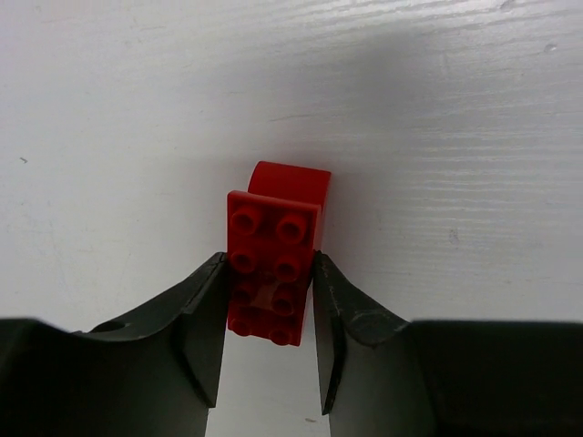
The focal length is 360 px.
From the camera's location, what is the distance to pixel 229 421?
24.8 centimetres

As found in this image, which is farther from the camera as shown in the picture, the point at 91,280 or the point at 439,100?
the point at 91,280

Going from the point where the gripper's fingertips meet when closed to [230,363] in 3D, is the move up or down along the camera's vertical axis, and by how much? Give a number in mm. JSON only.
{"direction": "down", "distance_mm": 70}

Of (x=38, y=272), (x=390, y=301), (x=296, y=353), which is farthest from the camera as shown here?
(x=38, y=272)

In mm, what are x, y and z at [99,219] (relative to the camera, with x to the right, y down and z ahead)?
(-101, -1, 194)

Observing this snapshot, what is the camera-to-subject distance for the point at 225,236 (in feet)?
0.582

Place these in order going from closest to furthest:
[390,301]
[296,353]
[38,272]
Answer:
[390,301] → [296,353] → [38,272]

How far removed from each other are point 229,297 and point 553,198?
0.128 m

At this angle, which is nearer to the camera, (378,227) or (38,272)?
(378,227)

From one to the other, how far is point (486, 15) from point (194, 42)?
104mm

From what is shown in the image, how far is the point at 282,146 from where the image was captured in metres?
0.149

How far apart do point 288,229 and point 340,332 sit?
0.192ft

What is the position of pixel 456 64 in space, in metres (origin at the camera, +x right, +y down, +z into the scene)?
(0.059, -0.054, 0.121)

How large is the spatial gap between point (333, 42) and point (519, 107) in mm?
68

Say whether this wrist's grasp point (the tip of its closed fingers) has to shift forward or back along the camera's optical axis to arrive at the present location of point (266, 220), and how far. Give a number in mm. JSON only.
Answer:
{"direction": "back", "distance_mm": 19}

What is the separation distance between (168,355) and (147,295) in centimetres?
15.3

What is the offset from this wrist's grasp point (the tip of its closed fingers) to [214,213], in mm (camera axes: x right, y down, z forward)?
(-29, -21, 24)

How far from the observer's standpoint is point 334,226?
0.159m

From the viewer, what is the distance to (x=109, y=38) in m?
0.148

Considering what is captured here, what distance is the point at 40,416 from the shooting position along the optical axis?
0.040m

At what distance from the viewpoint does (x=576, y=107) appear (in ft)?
0.386

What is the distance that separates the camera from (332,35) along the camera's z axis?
0.127 meters

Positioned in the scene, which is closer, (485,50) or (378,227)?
(485,50)

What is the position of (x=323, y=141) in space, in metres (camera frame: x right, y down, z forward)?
(0.016, -0.032, 0.144)

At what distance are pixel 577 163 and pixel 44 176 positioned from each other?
0.793 feet

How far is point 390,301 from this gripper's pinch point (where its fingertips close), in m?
0.063

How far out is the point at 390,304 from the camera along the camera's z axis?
170mm
